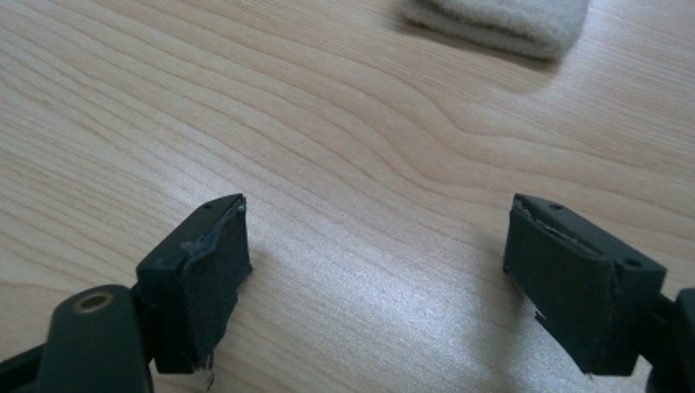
Of the glove at <500, 20> and the spot at <205, 338>, the one in front from the camera's view is the spot at <205, 338>.
Of the spot at <364, 103> and the spot at <435, 223>, the one in front from the camera's view is the spot at <435, 223>.
Of the spot at <166, 354> and the spot at <577, 82>, the one in front from the camera's view is the spot at <166, 354>.
Of the spot at <184, 77> and the spot at <366, 297>, the one in front from the camera's view is the spot at <366, 297>.
